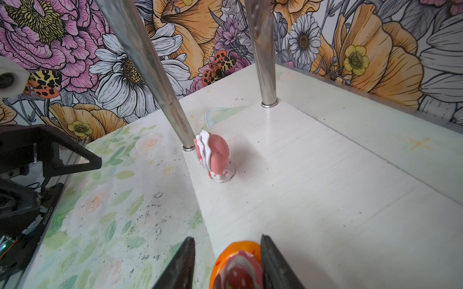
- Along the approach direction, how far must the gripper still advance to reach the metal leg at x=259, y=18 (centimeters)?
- 20.4 cm
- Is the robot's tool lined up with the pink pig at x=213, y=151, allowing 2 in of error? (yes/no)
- yes
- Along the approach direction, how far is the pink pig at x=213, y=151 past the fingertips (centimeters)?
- 9.4 cm
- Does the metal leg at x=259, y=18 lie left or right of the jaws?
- right
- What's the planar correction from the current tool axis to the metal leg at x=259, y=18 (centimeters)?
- 4.6 cm to the right, then 14.0 cm up
